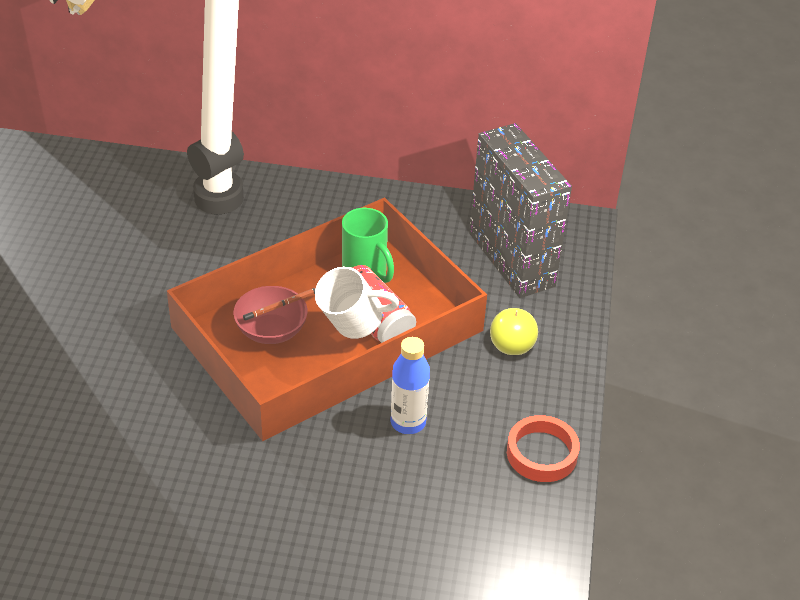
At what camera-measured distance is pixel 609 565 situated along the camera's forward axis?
7.822 ft

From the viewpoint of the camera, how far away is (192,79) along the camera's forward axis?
2.33 m

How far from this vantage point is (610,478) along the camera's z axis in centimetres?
252.8

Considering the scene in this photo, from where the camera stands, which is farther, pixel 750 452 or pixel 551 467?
pixel 750 452

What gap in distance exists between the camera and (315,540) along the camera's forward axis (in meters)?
1.65

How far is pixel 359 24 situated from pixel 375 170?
0.31 m

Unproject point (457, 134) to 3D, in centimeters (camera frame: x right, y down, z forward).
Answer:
(10.3, -29.5, 231.7)

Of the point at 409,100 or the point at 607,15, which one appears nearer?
the point at 607,15

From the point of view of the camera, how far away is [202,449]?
175.1 cm

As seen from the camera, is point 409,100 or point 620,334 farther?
point 620,334

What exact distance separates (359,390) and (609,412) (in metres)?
0.96

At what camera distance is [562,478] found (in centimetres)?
173.5

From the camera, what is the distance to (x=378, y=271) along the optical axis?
196.5 centimetres

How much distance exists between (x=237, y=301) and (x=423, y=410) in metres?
0.34

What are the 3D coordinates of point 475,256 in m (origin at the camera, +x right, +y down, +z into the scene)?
(0.119, -0.068, 2.045)

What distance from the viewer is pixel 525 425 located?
177.0 centimetres

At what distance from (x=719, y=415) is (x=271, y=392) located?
3.873 feet
